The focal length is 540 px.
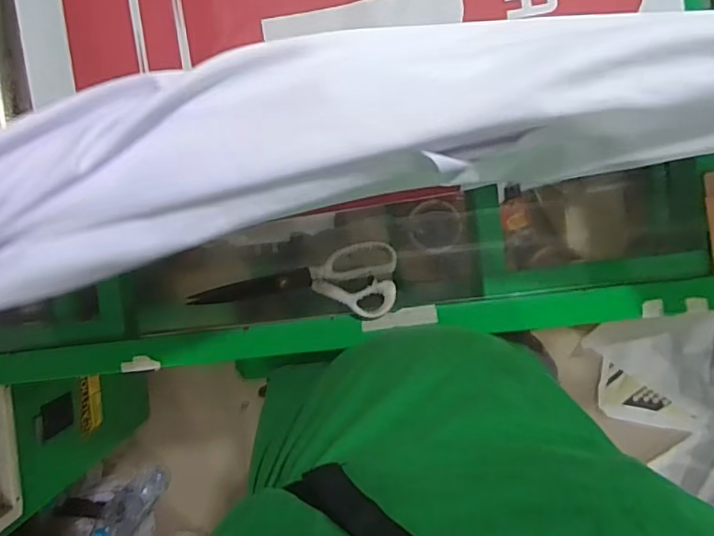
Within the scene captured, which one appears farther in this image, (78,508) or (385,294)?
(78,508)

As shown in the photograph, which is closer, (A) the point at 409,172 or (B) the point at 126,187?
(B) the point at 126,187

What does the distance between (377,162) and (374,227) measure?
2.945ft

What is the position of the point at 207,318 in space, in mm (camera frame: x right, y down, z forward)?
(-287, 95, 1014)

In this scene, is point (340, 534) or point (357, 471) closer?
point (340, 534)

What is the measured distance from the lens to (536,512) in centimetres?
27.4

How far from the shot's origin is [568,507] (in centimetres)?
27.5

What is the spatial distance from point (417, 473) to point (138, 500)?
1.247 meters

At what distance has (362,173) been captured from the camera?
1.261ft

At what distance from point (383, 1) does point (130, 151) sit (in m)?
0.398

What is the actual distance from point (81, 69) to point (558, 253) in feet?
2.541

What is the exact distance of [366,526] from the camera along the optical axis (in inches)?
10.90

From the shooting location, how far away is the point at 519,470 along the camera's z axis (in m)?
0.305

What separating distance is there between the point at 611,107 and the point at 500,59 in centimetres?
7.9

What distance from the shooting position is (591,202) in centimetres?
138.7

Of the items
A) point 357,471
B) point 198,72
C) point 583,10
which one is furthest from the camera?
point 583,10

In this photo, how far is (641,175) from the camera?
133.5 centimetres

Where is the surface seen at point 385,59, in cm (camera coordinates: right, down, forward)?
(1.9, -14.2, 36.5)

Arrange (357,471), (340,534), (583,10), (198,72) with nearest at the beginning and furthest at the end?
1. (340,534)
2. (357,471)
3. (198,72)
4. (583,10)

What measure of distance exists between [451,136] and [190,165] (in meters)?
0.178

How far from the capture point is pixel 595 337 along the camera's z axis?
140.1cm

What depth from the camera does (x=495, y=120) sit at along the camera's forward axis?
363 mm

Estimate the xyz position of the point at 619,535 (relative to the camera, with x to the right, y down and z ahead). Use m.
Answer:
(0.117, 0.120, 0.258)
